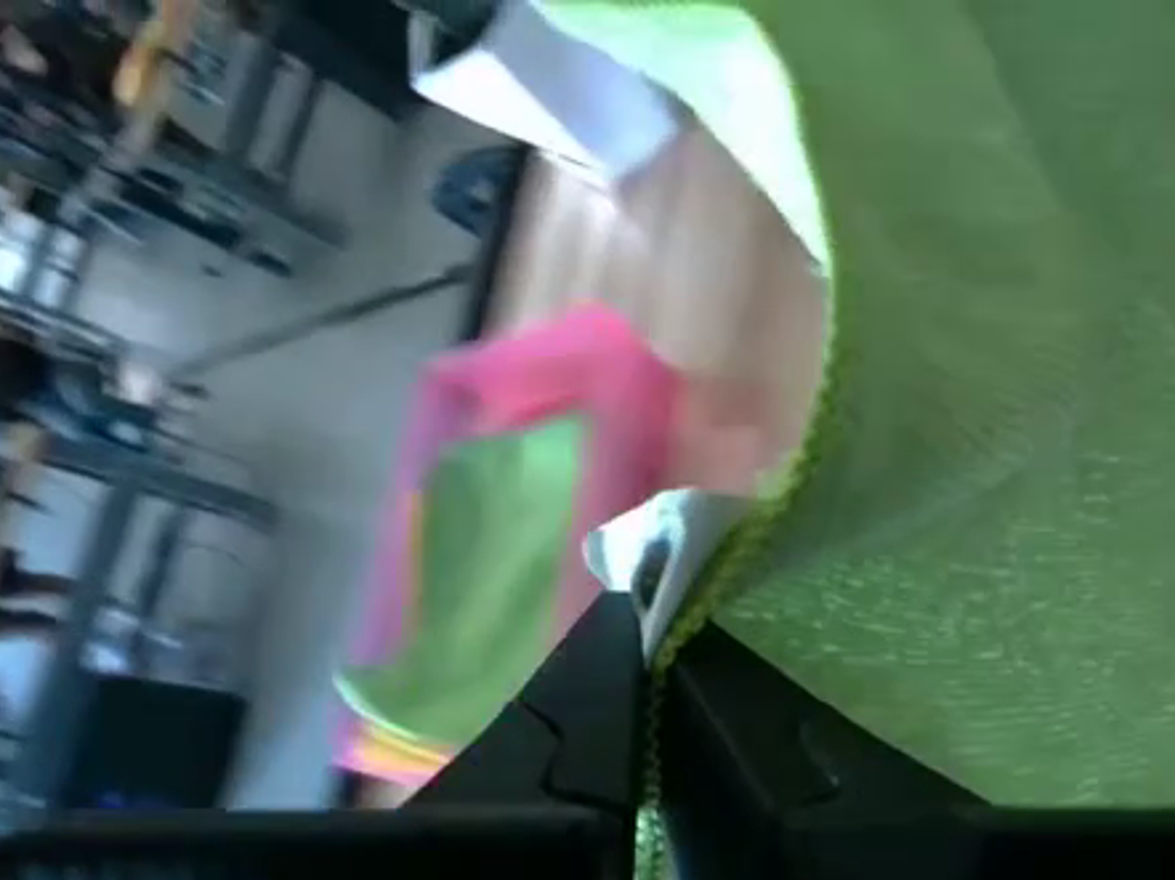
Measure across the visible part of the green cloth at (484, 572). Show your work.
True size ≈ 19.6 cm
Opposite edges: (409, 740), (554, 418)
Size in the image = sqrt((554 - 409)^2 + (740 - 418)^2) = 353 px
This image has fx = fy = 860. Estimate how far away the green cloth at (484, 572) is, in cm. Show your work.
Distance from the camera = focal length * true size / size in the image = 860 * 19.6 / 353 = 47.8 cm
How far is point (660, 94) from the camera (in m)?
0.53
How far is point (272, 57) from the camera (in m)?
3.29
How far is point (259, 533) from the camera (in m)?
3.18
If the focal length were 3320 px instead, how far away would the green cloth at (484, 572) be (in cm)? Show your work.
Distance from the camera = focal length * true size / size in the image = 3320 * 19.6 / 353 = 184.3 cm
